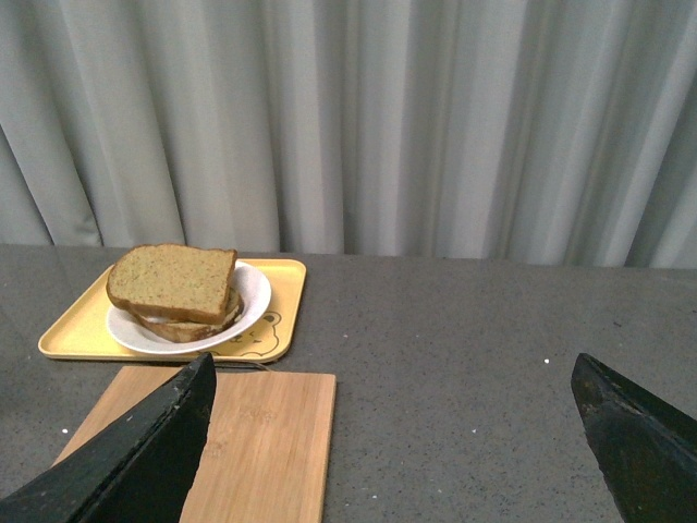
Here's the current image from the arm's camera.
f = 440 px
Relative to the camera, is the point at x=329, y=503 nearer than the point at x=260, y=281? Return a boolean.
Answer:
True
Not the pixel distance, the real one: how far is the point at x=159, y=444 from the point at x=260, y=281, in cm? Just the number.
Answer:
50.2
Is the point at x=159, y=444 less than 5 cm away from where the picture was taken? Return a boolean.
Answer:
False
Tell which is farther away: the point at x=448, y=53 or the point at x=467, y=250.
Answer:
point at x=467, y=250
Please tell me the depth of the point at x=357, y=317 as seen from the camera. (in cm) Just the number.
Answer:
57.4
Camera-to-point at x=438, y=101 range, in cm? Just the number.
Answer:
63.5
